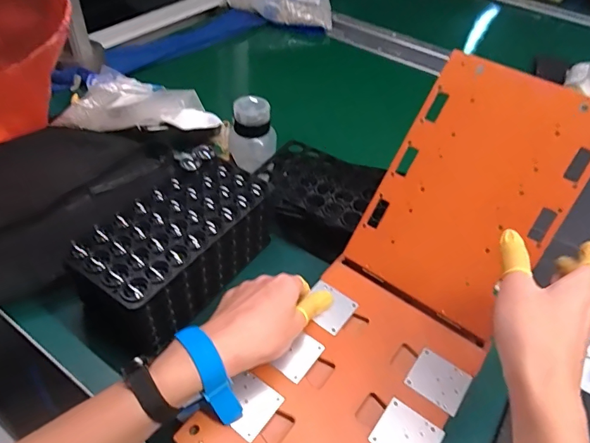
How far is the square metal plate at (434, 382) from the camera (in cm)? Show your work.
Endpoints: (413, 364), (464, 397)
Real size ≈ 5.4 cm
Apparent size = √((464 − 413)² + (397 − 364)²) = 61 px
Focal length ≈ 440 px
Depth = focal length × real size ÷ apparent size = 440 × 5.4 ÷ 61 = 39.0 cm
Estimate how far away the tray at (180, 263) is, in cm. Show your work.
Endpoints: (98, 316), (259, 179)
Real size ≈ 22.0 cm
Apparent size = √((259 − 98)² + (316 − 179)²) = 211 px
Depth = focal length × real size ÷ apparent size = 440 × 22.0 ÷ 211 = 45.9 cm
